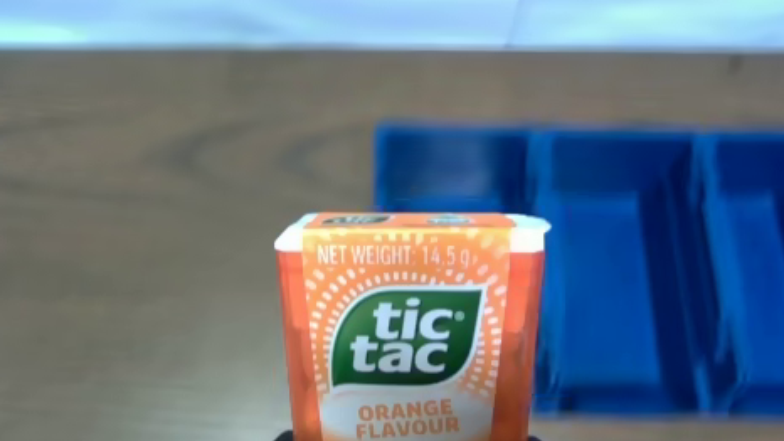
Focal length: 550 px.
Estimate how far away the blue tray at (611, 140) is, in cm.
33.3
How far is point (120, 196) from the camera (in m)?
0.399
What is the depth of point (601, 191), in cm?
39.1
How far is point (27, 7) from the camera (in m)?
0.398
